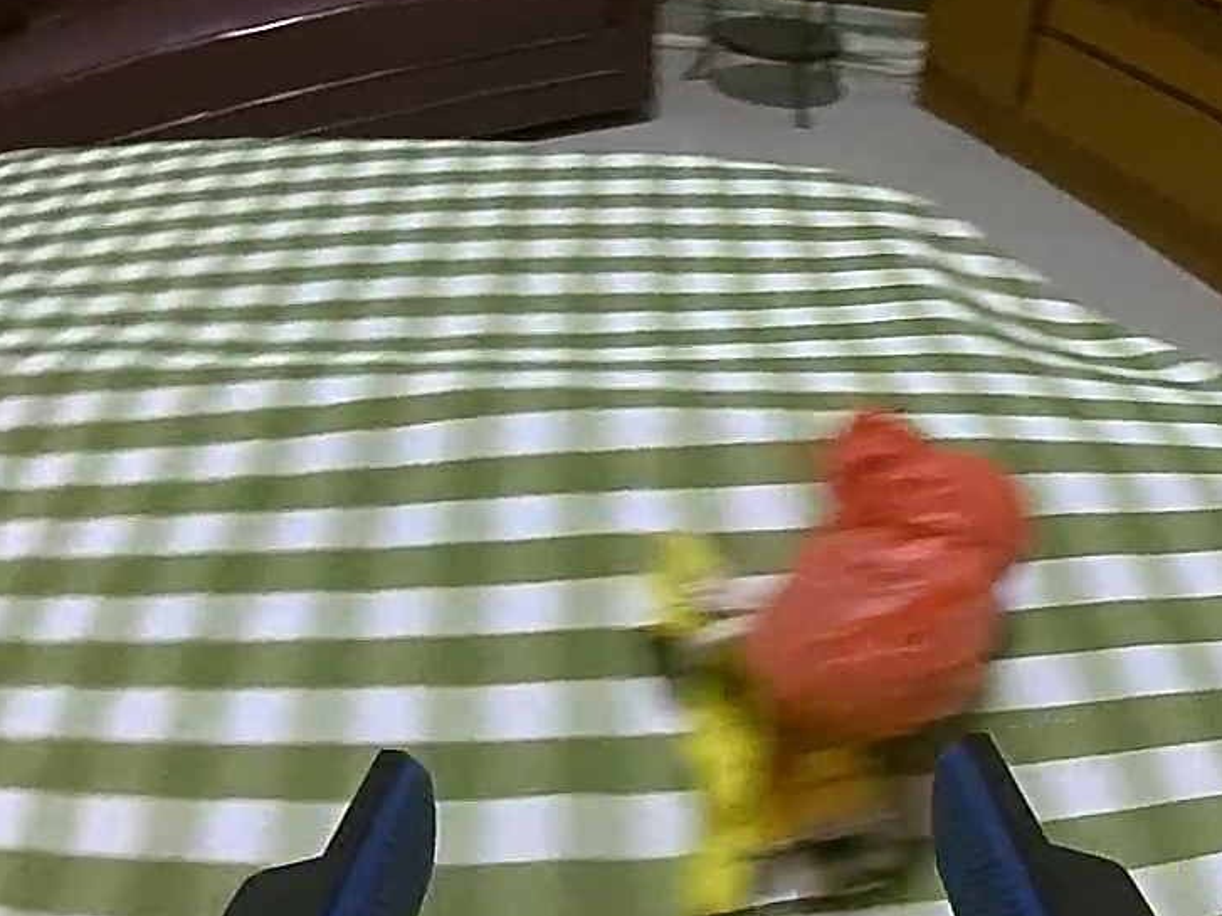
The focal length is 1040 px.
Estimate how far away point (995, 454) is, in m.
0.273
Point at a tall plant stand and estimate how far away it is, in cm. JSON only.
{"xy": [792, 31], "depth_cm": 199.5}
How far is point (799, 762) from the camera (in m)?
0.183
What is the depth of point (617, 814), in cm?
19.7
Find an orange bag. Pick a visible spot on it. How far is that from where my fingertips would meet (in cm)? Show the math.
Where the fingertips would meet: pixel (678, 785), depth ≈ 13.1 cm
Orange bag: pixel (876, 639), depth ≈ 17.1 cm
Forward = object depth − fingertip depth = 17.1 − 13.1 = 4.0 cm
Right of the fingertips ≈ 3.3 cm
Down from the fingertips ≈ -1.4 cm
Straight-line distance = √(forward² + right² + down²) = √(4.0² + 3.3² + (-1.4)²) = 5.4 cm
